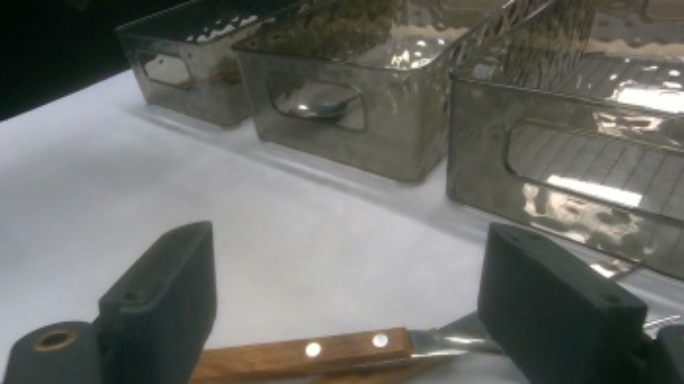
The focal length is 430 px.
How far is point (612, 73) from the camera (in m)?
0.349
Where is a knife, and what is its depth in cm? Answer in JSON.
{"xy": [345, 351], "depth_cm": 16.4}
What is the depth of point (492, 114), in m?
0.203
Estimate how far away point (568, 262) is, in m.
0.079
